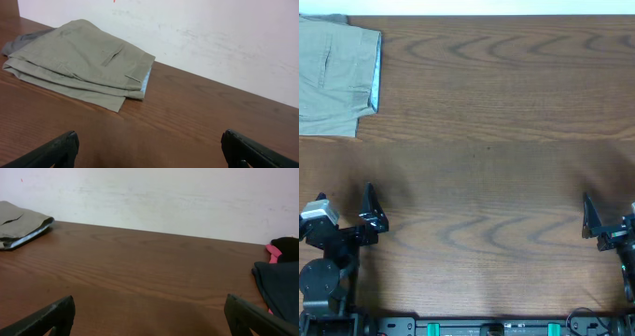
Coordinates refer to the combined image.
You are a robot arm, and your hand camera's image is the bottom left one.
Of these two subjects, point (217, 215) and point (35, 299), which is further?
point (217, 215)

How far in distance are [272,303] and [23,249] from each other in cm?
67.3

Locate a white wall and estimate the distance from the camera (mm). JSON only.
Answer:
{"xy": [154, 195], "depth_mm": 541}

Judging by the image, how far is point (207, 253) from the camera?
48.9cm

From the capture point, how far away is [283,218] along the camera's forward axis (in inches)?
19.47

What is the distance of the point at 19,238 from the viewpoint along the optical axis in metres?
0.479

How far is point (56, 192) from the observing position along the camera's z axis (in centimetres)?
61.6

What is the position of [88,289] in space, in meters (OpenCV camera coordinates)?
(-0.133, 0.082, 0.332)

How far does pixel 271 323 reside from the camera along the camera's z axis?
61mm

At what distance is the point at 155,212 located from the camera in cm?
56.8

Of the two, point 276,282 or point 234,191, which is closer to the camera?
point 276,282

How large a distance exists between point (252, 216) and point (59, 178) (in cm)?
72.0

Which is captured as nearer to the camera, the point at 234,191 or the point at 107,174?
the point at 234,191

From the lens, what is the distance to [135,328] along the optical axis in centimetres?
25.9

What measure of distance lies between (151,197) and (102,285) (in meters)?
0.357

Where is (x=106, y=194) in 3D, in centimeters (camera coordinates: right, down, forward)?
(-16.2, -21.8, 57.6)

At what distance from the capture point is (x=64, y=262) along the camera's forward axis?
417mm

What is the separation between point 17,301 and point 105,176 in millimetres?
457
